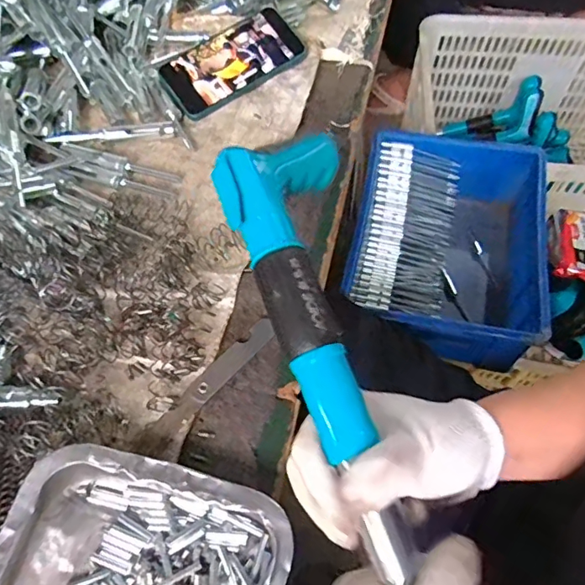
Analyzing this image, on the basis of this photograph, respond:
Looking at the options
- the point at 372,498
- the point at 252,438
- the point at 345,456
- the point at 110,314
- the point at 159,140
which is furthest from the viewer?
the point at 159,140

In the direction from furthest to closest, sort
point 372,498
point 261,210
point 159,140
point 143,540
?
point 159,140
point 143,540
point 261,210
point 372,498

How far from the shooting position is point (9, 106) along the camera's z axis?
0.479 metres

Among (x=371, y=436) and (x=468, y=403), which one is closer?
(x=371, y=436)

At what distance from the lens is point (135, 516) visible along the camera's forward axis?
34.1 centimetres

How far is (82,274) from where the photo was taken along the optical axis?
1.391ft

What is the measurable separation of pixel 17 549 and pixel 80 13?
1.752 ft

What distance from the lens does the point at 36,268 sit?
420mm

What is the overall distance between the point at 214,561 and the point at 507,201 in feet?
2.330

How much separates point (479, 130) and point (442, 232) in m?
0.528

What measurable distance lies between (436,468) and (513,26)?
1.089 metres

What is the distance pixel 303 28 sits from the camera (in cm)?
61.2

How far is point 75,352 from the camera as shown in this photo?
400mm

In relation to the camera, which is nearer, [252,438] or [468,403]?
[468,403]

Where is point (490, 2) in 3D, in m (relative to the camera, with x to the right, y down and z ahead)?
(0.441, -0.644, 1.089)

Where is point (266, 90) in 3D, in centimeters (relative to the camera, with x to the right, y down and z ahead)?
(-2.9, -22.9, 55.5)

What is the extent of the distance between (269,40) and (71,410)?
0.443 m

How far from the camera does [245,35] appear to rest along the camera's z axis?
558 millimetres

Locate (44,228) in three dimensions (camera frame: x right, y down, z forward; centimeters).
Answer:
(-22.5, -5.8, 44.4)

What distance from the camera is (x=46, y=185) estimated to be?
0.462 m

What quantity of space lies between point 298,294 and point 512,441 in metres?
0.163

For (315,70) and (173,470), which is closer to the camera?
(173,470)

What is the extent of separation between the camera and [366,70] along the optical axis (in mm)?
569
